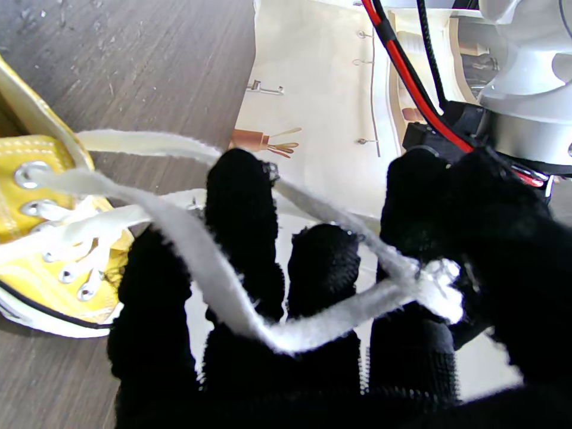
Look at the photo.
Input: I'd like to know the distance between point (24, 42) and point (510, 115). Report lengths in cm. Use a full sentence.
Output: Point (510, 115) lies at a distance from point (24, 42) of about 27.5 centimetres.
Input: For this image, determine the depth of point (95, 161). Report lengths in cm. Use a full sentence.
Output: Measured from the camera, point (95, 161) is 25.3 centimetres away.
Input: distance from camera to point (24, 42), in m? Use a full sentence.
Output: From where the picture was taken, point (24, 42) is about 0.178 metres away.
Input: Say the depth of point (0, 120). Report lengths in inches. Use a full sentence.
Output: From the lens, point (0, 120) is about 5.3 inches away.
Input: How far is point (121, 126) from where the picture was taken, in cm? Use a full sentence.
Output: Point (121, 126) lies at roughly 29.1 centimetres from the camera.
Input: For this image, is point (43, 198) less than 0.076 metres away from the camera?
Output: nope
